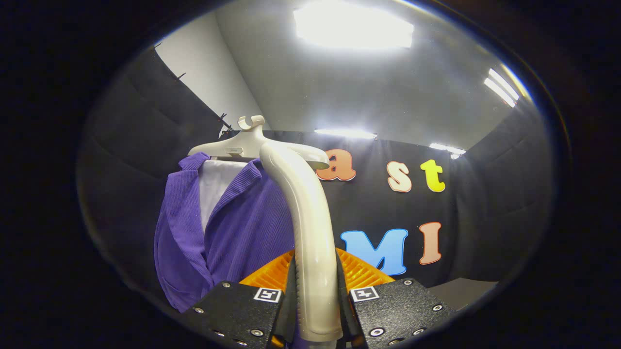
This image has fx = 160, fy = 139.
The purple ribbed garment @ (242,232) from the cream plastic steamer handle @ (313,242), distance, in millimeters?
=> 147
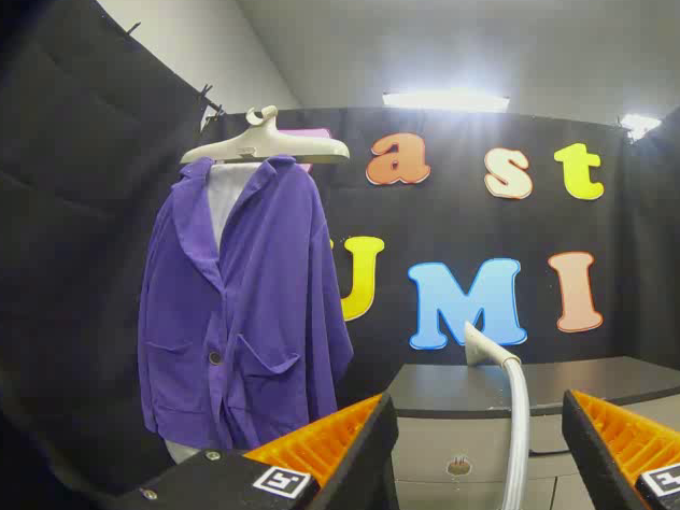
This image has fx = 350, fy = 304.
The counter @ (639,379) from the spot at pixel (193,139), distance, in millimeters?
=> 1808
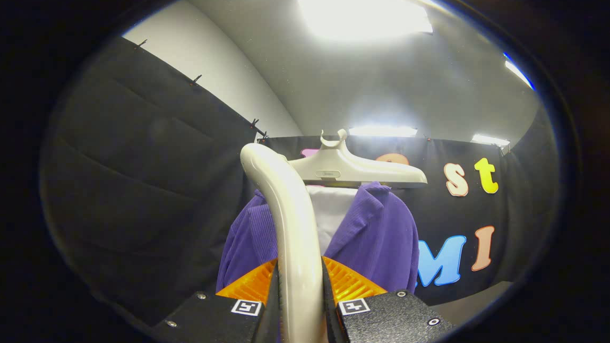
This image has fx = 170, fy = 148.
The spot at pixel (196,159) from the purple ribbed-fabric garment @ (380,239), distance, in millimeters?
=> 874
